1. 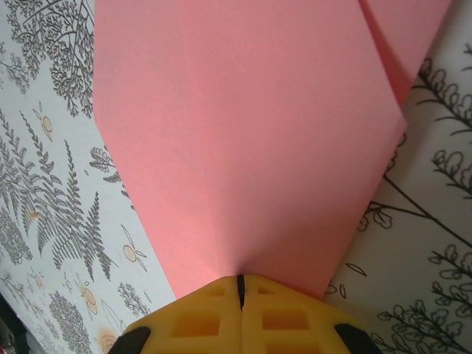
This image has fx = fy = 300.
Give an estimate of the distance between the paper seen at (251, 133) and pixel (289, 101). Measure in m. 0.013 m.
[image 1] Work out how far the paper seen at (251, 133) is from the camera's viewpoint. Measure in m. 0.073 m.
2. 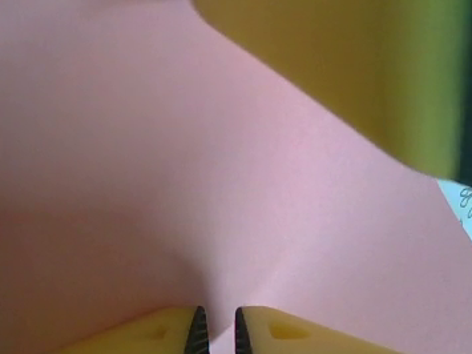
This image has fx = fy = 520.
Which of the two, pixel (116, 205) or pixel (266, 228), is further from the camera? Pixel (266, 228).
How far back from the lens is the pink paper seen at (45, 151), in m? 0.069 m.
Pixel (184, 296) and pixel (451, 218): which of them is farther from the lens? Pixel (451, 218).
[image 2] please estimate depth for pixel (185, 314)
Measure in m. 0.085 m.
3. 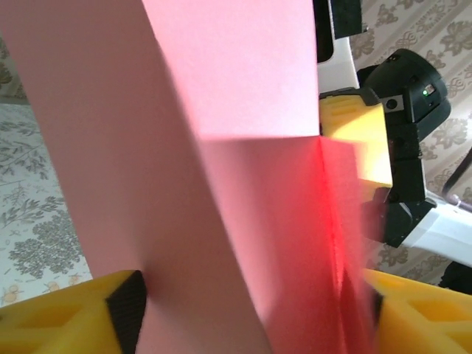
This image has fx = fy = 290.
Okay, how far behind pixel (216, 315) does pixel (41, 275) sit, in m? 0.288 m.
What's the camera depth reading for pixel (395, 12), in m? 1.102 m.
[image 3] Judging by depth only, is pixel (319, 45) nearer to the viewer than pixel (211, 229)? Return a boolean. False
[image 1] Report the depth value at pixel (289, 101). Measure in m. 0.065 m.
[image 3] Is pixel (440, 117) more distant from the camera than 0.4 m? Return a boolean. False
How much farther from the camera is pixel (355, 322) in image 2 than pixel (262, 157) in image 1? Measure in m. 0.061 m.
